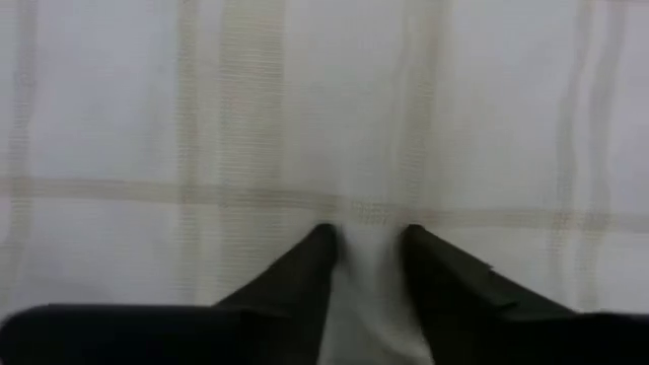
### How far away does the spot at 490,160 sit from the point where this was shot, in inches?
3.8 in, roughly.

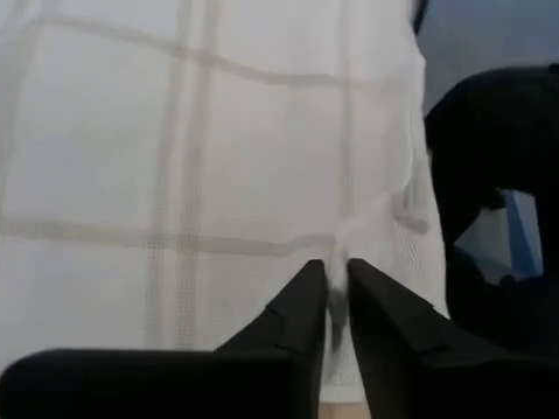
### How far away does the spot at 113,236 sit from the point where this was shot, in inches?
5.6 in, roughly.

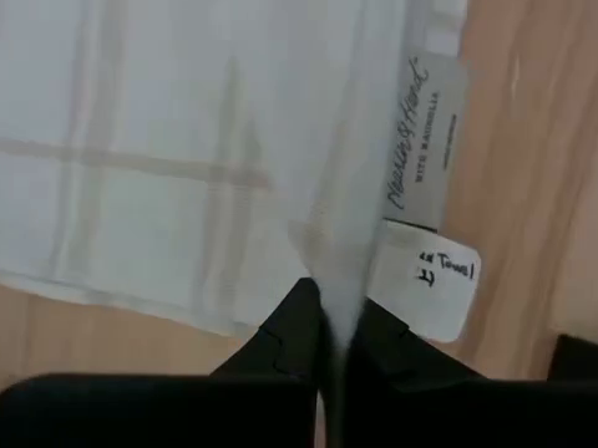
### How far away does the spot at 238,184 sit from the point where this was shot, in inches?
6.3 in, roughly.

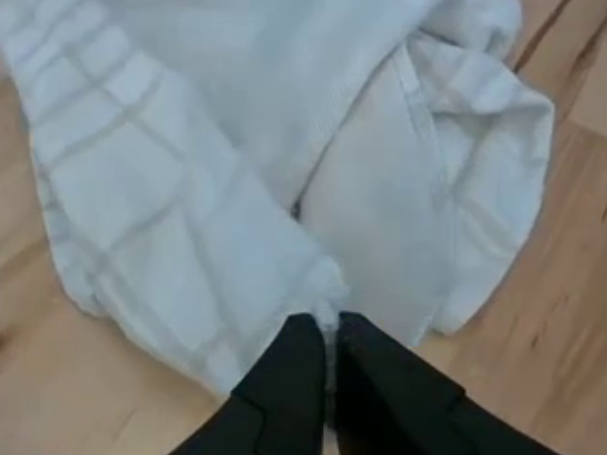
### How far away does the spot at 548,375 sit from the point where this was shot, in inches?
12.0 in, roughly.

